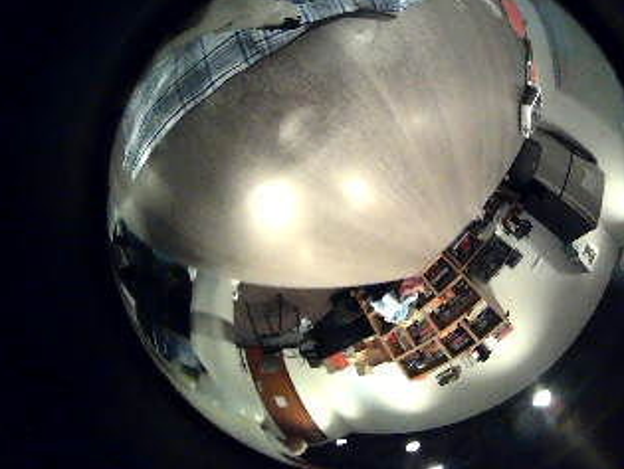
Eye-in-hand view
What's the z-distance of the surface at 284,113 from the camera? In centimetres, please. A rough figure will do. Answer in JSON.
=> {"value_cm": 11}
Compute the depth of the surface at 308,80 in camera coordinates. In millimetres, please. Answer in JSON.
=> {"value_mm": 87}
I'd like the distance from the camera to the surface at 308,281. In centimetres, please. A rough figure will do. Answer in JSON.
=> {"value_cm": 28}
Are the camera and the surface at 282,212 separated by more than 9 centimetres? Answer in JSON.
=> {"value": true}
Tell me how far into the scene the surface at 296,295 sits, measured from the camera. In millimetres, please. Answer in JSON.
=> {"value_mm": 1954}
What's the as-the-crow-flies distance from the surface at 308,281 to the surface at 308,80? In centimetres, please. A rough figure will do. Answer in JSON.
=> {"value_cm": 29}
